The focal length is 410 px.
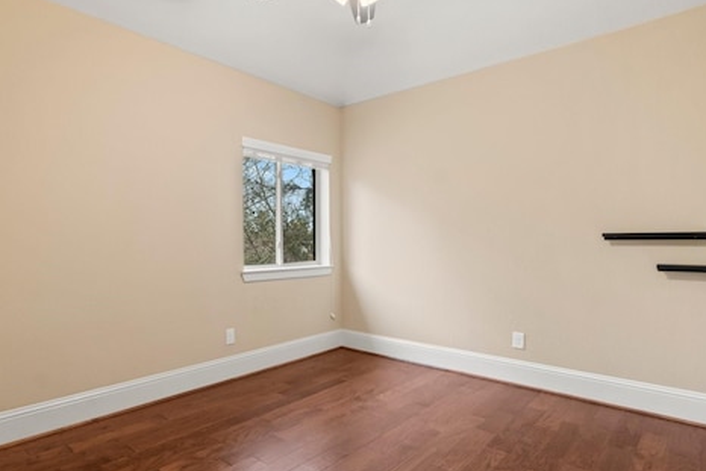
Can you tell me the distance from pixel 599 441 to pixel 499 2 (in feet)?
8.56

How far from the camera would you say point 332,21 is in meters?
2.75

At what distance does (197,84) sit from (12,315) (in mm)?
2015

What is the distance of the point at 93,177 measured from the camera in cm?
242

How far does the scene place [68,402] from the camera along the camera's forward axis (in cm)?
226

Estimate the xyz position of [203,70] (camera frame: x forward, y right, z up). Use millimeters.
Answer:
(3088, -1174, 1282)

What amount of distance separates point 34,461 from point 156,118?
2.19 meters

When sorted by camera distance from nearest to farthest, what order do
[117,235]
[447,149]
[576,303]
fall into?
[117,235], [576,303], [447,149]

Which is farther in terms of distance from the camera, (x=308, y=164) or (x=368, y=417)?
(x=308, y=164)

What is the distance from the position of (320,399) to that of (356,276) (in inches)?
63.0

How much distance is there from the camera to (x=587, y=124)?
314 centimetres

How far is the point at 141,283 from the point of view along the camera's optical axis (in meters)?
2.66

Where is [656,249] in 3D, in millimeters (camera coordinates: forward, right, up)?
(2911, 1931, -95)

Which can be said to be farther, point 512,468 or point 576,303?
point 576,303

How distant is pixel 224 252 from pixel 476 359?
226 centimetres

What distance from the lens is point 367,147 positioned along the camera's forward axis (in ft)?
13.9

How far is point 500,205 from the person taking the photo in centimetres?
349

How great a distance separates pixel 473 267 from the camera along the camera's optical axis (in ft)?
11.8

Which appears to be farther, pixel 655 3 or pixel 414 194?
pixel 414 194

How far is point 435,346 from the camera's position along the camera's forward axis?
3.75 metres

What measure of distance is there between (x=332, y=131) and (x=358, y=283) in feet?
5.34

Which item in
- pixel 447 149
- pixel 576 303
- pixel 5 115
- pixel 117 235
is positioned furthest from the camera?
pixel 447 149

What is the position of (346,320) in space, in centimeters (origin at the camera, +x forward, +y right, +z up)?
(437, -10, -91)
